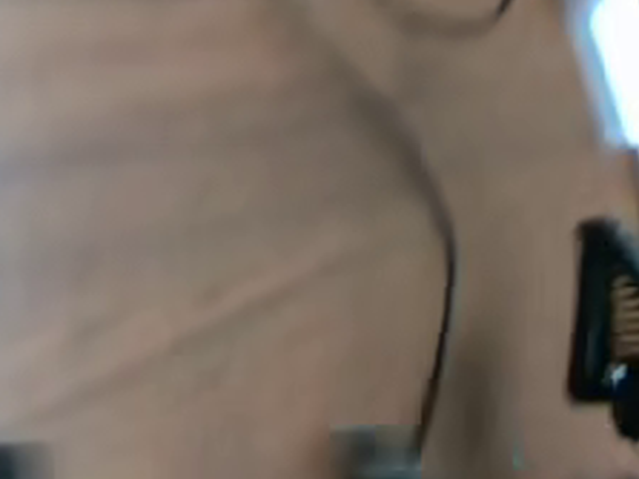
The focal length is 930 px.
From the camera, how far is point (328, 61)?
584 millimetres

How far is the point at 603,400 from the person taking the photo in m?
0.43

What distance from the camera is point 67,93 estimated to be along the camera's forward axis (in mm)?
471

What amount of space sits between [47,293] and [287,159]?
0.565ft

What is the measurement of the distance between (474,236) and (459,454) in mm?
140

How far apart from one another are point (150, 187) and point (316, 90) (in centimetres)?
13.5

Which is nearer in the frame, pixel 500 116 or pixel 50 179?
pixel 50 179

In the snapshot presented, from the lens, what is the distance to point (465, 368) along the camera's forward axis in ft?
2.08

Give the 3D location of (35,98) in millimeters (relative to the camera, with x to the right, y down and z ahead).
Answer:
(-146, -72, 459)

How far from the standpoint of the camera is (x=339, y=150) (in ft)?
1.92

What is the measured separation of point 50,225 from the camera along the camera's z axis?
1.509 feet

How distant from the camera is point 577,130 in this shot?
72.9cm

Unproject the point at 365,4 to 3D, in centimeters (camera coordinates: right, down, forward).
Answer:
(2.8, -15.2, 60.7)

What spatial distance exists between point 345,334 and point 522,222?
0.18 metres

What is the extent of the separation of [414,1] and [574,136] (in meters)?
0.17

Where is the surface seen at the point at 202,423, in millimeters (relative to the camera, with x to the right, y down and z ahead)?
(-65, 98, 507)

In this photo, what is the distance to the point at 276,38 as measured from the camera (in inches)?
22.08

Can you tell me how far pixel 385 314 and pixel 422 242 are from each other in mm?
57

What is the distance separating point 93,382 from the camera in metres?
0.47
